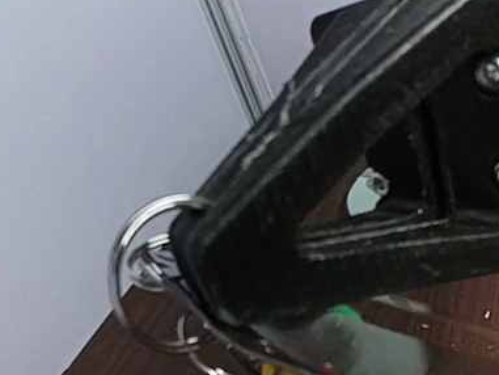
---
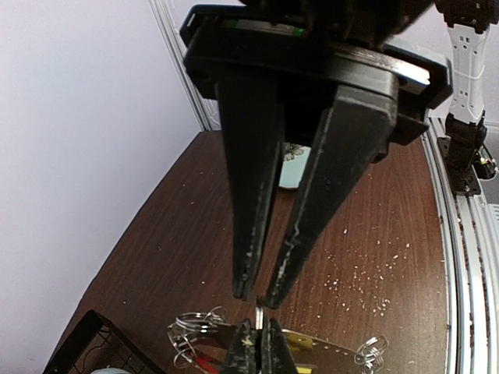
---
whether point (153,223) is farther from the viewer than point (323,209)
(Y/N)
Y
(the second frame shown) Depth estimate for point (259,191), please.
8.0 centimetres
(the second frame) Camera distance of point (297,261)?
8.3 centimetres
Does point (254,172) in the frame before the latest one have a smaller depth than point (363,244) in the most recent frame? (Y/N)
Y
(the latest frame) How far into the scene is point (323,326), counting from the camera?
34.3 centimetres
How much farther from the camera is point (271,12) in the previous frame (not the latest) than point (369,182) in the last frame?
26.6 centimetres
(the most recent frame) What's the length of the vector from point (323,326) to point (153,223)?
44.9 centimetres
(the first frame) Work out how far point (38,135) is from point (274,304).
58.4 centimetres
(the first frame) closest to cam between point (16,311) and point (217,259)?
point (217,259)
